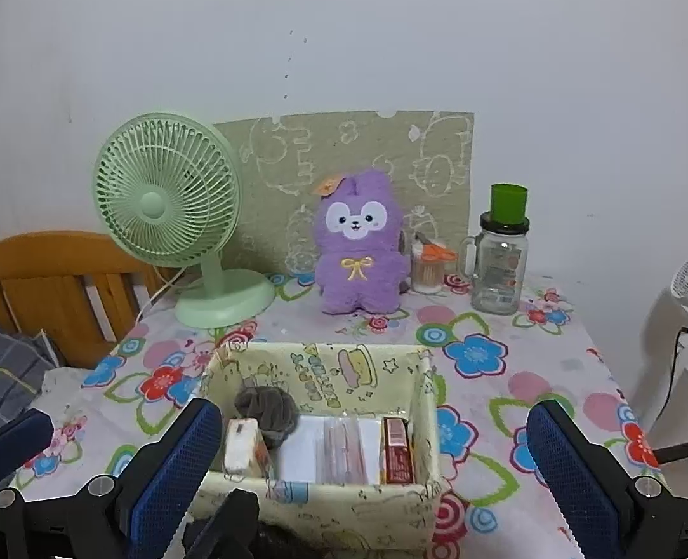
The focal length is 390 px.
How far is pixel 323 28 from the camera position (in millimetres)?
531

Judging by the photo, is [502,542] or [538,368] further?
[538,368]

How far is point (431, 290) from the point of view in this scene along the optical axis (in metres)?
0.623

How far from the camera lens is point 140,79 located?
589mm

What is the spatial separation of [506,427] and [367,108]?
50.1 centimetres

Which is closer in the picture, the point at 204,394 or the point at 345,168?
the point at 204,394

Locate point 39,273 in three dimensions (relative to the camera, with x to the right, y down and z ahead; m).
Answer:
(-0.787, -0.025, 0.784)

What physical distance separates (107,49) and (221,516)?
821 millimetres

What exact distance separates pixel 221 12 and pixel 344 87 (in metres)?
0.260

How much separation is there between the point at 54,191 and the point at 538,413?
980 mm

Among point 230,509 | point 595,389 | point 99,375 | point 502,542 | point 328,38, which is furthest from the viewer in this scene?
point 328,38

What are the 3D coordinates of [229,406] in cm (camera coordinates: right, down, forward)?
(-11.0, 11.9, 34.6)

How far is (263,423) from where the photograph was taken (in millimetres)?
340

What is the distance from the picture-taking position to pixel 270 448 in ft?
1.152

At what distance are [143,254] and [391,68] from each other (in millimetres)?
463

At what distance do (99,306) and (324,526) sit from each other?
33.11 inches

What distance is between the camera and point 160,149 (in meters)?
0.421

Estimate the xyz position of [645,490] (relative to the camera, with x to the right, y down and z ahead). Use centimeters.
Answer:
(6.4, 4.5, 5.6)

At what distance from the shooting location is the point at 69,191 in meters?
0.703

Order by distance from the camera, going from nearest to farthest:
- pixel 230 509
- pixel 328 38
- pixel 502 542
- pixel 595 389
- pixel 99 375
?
1. pixel 230 509
2. pixel 502 542
3. pixel 595 389
4. pixel 99 375
5. pixel 328 38

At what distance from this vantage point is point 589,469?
0.069 meters

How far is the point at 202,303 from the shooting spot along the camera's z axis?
0.605 m

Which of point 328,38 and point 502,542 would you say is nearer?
point 502,542
